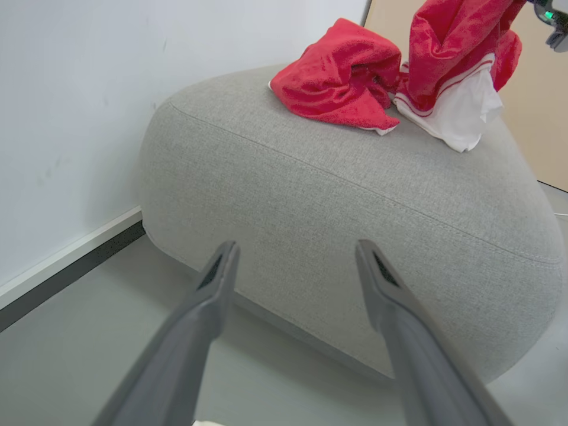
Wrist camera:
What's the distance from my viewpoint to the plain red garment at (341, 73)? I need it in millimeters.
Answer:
346 millimeters
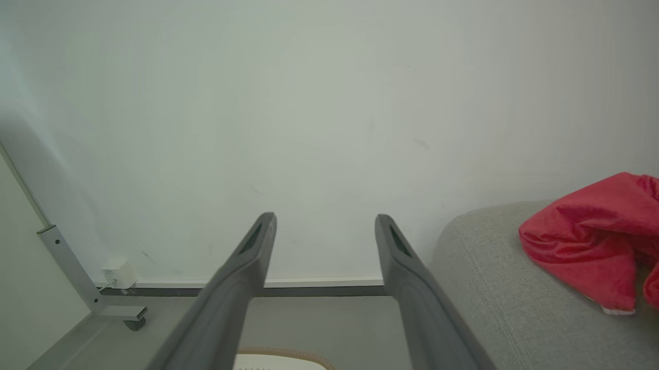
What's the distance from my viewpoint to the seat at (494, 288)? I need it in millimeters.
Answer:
302 millimeters
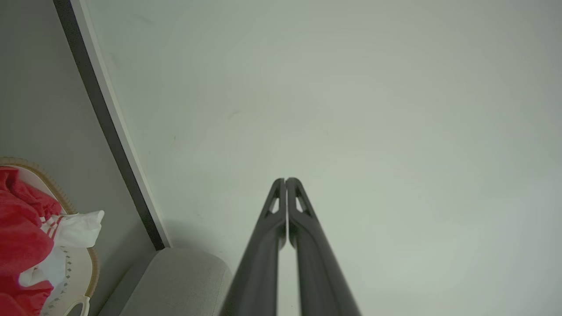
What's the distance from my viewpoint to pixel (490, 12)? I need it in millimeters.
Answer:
421 millimeters
